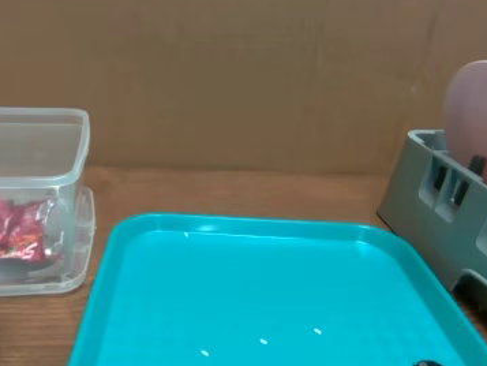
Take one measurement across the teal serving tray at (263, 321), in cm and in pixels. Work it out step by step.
Real size ≈ 30.2 cm
Edge pixels: (77, 340), (482, 340)
Apparent size = 482 - 77 = 405 px
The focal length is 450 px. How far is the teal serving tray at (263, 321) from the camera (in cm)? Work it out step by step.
Distance from the camera = focal length × real size / apparent size = 450 × 30.2 / 405 = 33.6 cm
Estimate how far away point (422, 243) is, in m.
0.45
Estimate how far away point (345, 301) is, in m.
0.38
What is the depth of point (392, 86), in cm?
58.5
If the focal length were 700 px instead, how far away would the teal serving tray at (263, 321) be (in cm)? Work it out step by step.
Distance from the camera = focal length × real size / apparent size = 700 × 30.2 / 405 = 52.2 cm
